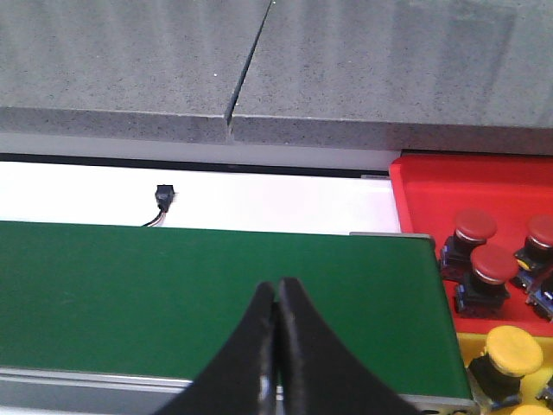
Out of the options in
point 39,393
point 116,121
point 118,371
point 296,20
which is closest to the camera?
point 118,371

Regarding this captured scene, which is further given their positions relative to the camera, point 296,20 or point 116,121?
point 296,20

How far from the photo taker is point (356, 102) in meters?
0.520

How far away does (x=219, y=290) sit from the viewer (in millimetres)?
350

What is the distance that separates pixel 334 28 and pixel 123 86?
350 millimetres

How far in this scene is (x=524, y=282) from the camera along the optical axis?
16.02 inches

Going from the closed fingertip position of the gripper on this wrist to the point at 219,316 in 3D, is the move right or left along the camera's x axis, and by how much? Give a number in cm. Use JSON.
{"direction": "left", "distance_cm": 4.7}

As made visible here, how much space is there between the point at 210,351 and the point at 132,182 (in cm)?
32.0

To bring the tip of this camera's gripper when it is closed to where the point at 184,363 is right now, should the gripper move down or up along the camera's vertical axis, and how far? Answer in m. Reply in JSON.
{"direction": "down", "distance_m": 0.086}

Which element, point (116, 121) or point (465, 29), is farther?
point (465, 29)

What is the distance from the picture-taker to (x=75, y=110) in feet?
1.721

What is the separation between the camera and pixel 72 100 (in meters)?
0.539

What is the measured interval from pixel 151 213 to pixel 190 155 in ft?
0.329

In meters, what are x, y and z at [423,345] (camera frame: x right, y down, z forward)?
(0.105, 0.107, 0.310)

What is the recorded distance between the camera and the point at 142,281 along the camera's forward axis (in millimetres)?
359

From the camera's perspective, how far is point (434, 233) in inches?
18.92

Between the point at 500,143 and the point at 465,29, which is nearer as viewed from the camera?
the point at 500,143

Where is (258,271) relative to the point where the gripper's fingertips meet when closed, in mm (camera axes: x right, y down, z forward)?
(-19, 31, 245)

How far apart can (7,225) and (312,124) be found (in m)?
0.334

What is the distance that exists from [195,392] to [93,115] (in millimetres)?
525

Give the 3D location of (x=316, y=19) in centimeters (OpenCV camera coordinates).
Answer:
(6.3, -30.5, 72.7)

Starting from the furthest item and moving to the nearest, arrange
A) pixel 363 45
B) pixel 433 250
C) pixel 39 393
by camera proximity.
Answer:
pixel 363 45 > pixel 433 250 > pixel 39 393

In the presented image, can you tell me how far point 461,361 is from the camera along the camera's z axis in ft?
0.991

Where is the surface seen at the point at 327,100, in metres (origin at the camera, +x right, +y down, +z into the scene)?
(0.059, -0.121, 0.525)

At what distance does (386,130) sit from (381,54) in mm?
181

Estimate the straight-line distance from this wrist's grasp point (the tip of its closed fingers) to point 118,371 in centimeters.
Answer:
23.5

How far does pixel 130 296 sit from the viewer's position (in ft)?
1.141
